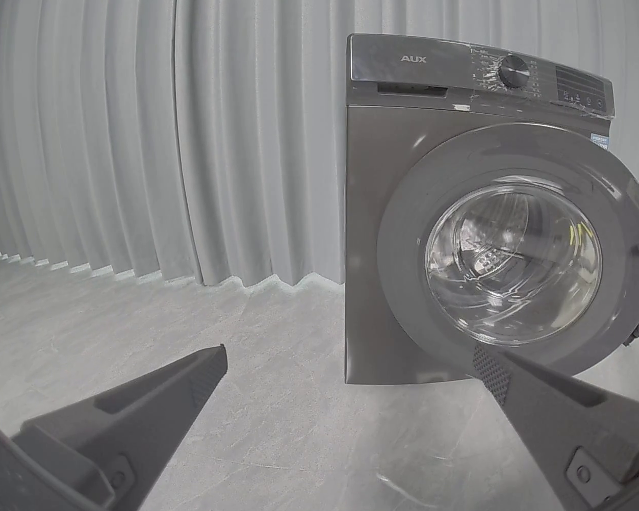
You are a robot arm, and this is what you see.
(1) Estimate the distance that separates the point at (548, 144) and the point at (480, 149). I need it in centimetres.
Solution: roughly 14.2 centimetres
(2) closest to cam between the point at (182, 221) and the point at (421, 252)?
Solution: The point at (421, 252) is closer.
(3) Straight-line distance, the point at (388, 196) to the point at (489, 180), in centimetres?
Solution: I get 19.1 centimetres.
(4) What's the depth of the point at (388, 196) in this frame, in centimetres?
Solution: Estimated at 45.8 centimetres.
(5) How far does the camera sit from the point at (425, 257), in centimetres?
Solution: Its depth is about 49.3 centimetres.
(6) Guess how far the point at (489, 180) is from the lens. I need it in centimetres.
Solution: Around 41.1 centimetres.
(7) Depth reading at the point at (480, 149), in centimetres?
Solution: The depth is 37.4 centimetres.
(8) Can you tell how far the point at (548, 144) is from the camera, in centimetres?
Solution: The point at (548, 144) sits about 34.2 centimetres away.
